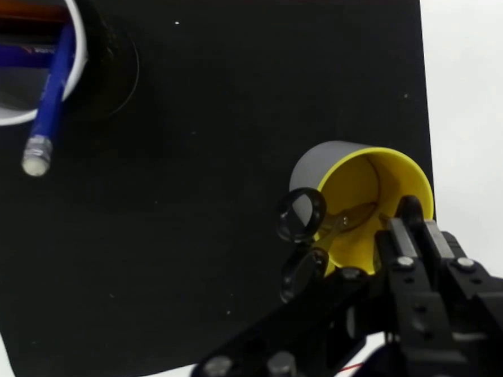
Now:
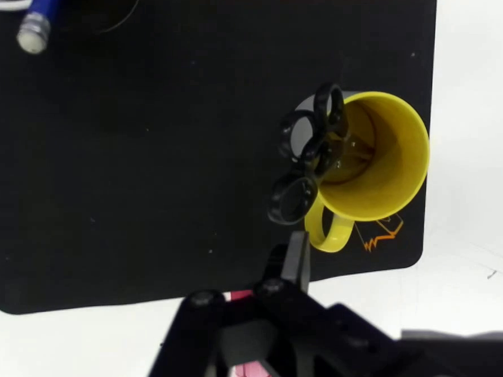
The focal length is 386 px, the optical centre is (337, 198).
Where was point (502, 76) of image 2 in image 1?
[498, 105]
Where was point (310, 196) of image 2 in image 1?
[322, 265]
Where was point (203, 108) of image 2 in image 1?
[207, 174]
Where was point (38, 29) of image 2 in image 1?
[40, 152]
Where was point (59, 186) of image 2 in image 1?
[76, 266]
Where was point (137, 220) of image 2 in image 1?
[153, 290]
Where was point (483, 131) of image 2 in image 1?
[486, 160]
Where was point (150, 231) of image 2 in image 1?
[168, 299]
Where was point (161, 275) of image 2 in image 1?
[182, 341]
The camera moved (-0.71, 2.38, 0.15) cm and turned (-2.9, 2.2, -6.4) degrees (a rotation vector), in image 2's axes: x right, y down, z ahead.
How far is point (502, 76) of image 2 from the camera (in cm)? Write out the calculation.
Match in image 1: (498, 105)
Lens distortion: small
With the camera's turn undone = (498, 105) rotated by (2.9, -2.2, 6.4) degrees = (493, 103)
Parallax in y = 103 - 76 = 27 px
Pixels from centre = 103 - 198 = -95 px
Depth = (focal length * move down - pixels from centre * move ahead) / parallax = (386 * 2.38 - (-95) * 0.15) / 27 = (918.68 - (-14.25)) / 27 = 932.93 / 27 = 34.6 cm
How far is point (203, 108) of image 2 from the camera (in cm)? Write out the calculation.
Match in image 1: (207, 174)
Lens distortion: small
With the camera's turn undone = (207, 174) rotated by (2.9, -2.2, 6.4) degrees = (194, 138)
Parallax in y = 138 - 108 = 30 px
Pixels from centre = 138 - 198 = -60 px
Depth = (focal length * move down - pixels from centre * move ahead) / parallax = (386 * 2.38 - (-60) * 0.15) / 30 = (918.68 - (-9)) / 30 = 927.68 / 30 = 30.9 cm
